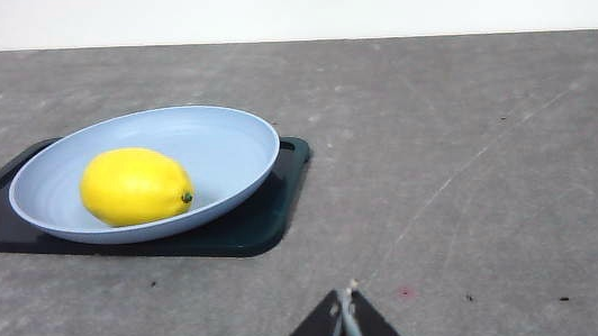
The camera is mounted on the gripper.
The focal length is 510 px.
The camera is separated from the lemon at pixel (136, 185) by 32.6 cm.
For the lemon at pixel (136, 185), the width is 7.0 cm.
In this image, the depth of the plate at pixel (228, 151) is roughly 43.9 cm.
